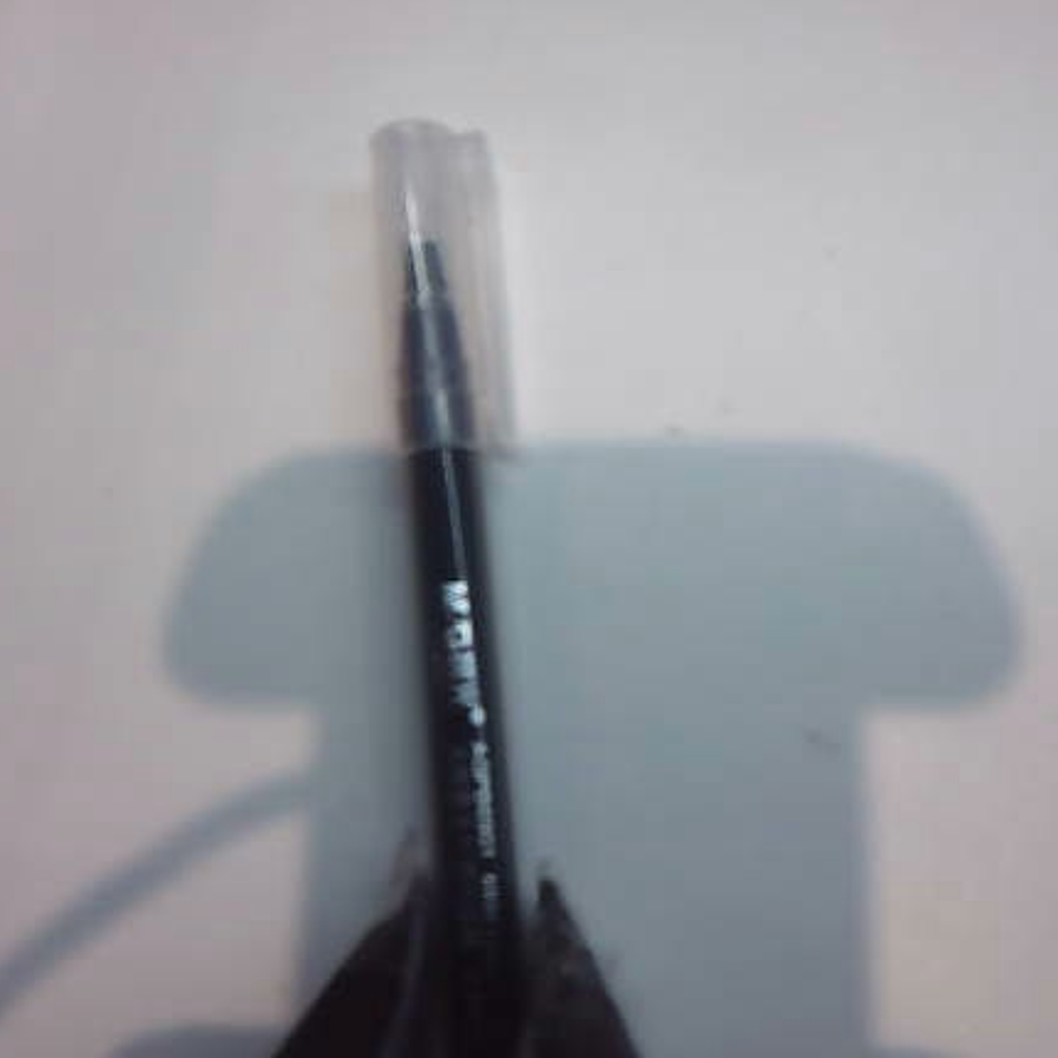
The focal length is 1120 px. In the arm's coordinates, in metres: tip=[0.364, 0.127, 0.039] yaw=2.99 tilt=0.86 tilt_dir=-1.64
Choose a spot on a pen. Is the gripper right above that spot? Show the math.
Pen: pixel (451, 618)
Where the gripper would land: (491, 893)
Gap right in the picture ≈ -0.005 m
Gap up in the picture ≈ 0.025 m
Picture right, in the arm's axes = (cos(yaw), sin(yaw)) = (cos(2.99), sin(2.99)) = (-0.989, 0.151)
Picture up, in the arm's axes = (-sin(yaw), cos(yaw)) = (-0.151, -0.989)
Move = gap right · picture right + gap up · picture up = -0.005 · (-0.989, 0.151) + 0.025 · (-0.151, -0.989) = (0.001, -0.025) m
Target = tip + move = (0.364, 0.127) + (0.001, -0.025) = (0.365, 0.102) m
Length of the move = √(0.001² + (-0.025)²) = 0.025 m
Lined up (within 0.02 m)? 0.025 ≥ 0.02, so no
